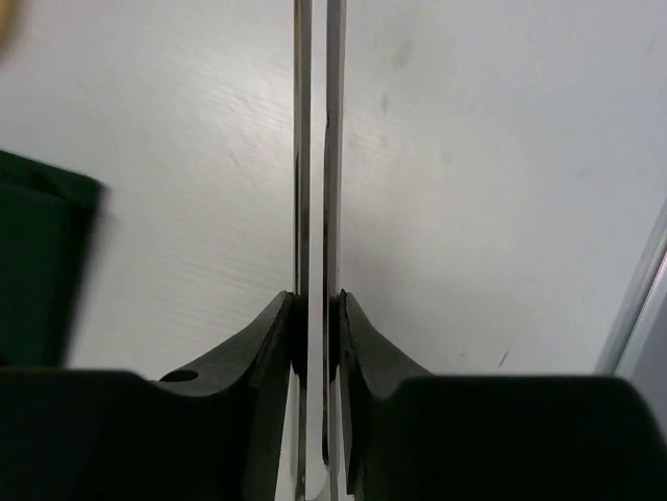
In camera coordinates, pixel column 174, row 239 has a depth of 22.9 centimetres.
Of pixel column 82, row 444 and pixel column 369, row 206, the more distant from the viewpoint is pixel column 369, row 206.
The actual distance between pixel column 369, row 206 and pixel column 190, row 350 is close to 13.3 centimetres.
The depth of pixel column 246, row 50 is 21.6 centimetres.
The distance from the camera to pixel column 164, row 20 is 21.5 centimetres.
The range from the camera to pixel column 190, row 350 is 23.7 centimetres.
